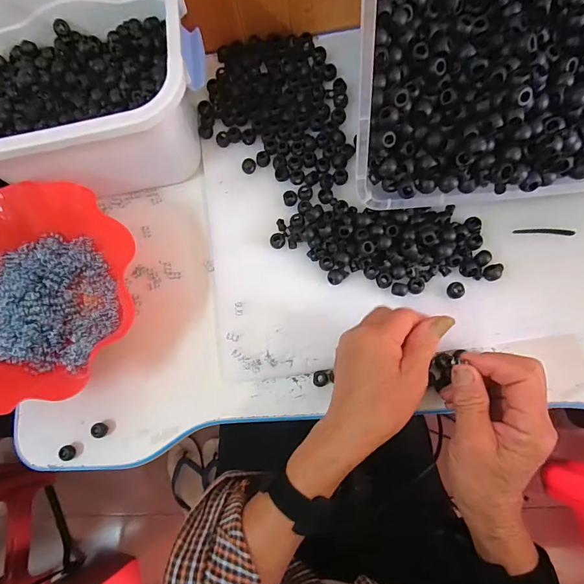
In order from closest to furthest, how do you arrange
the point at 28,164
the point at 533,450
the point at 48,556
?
the point at 533,450, the point at 28,164, the point at 48,556

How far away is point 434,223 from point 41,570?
1.206 meters

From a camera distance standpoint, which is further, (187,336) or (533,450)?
(187,336)

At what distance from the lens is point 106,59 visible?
441 millimetres

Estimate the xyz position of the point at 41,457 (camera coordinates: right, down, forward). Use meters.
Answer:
(-0.267, 0.177, 0.374)

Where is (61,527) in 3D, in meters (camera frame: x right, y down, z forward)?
(-0.635, 0.646, 0.943)

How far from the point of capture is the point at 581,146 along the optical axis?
1.095 ft

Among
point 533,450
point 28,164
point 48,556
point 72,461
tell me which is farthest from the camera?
point 48,556

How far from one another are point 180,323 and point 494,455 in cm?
31.1

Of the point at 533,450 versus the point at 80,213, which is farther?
the point at 80,213

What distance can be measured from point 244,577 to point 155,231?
14.00 inches

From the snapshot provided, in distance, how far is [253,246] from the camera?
0.411 m

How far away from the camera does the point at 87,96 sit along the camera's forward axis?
0.428 meters

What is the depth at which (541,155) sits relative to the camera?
329 mm

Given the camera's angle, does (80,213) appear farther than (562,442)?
No

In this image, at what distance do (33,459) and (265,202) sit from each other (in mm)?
368

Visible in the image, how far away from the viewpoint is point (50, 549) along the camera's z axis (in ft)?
2.973

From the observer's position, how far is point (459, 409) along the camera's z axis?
29.0cm

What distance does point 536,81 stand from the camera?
32.5 cm

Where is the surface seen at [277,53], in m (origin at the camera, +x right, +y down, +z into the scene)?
(-0.019, -0.264, 0.476)

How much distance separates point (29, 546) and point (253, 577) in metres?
0.967

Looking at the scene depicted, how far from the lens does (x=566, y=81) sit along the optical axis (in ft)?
1.104

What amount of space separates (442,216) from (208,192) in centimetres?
24.7
